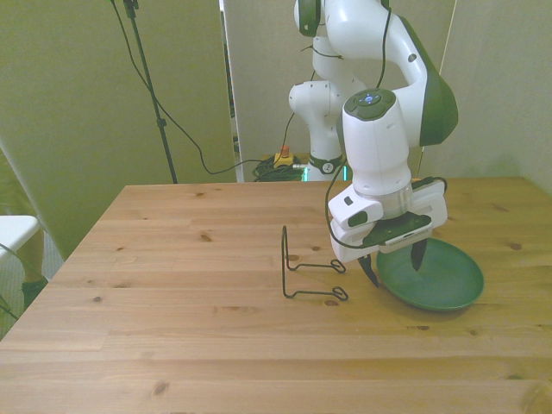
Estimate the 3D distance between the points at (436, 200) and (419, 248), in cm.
10.3
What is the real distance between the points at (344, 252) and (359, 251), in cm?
2.7
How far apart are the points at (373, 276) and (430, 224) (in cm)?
13.6
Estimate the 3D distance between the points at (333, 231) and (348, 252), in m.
0.04
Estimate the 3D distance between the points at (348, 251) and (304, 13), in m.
0.54
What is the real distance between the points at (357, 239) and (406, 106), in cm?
21.6
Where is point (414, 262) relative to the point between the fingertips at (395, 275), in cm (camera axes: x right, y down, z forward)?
3.3, -2.6, -0.6
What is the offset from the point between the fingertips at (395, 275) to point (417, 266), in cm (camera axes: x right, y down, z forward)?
3.6, -1.9, -1.5
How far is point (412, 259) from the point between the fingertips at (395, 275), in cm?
4.5
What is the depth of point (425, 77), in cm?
52.0
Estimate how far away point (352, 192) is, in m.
0.54
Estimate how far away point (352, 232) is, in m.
0.53
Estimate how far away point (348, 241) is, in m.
0.55
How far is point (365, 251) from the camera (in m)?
0.56
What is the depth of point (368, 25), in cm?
58.4
